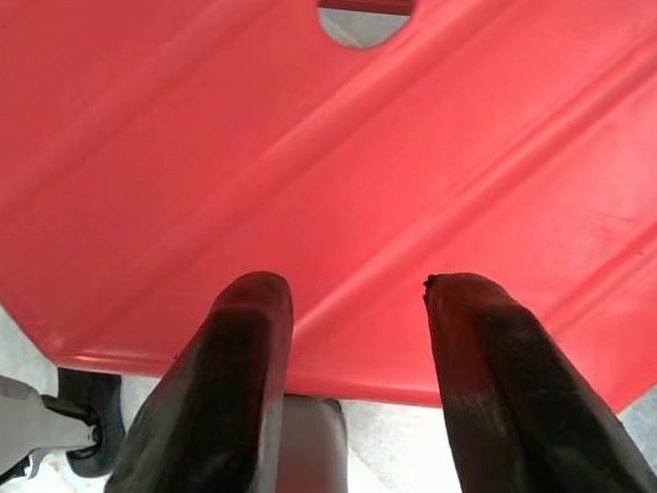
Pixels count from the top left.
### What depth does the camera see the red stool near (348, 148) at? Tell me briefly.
Around 16.5 centimetres.

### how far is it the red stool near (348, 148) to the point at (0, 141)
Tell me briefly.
That's roughly 11.8 centimetres.

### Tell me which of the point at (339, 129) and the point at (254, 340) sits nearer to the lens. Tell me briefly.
The point at (254, 340).

